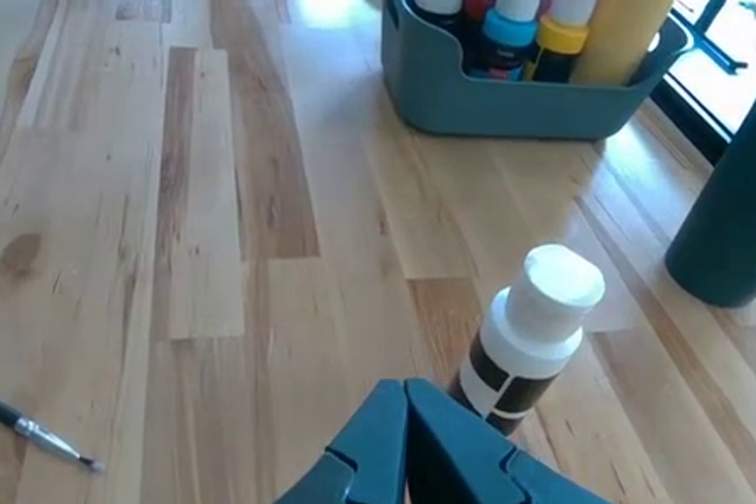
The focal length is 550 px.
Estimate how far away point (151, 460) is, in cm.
22.0
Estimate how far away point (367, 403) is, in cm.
9.2
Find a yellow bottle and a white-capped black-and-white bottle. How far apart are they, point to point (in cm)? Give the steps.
Yellow bottle: at (613, 34), depth ~ 36.0 cm
White-capped black-and-white bottle: at (526, 340), depth ~ 18.7 cm
Difference in the image plane ~ 22.0 cm
Depth difference = 36.0 - 18.7 = 17.3 cm
Total distance = sqrt(difference in the image plane**2 + depth difference**2) = sqrt(22.0**2 + 17.3**2) = 28.0 cm
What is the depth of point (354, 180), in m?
0.352
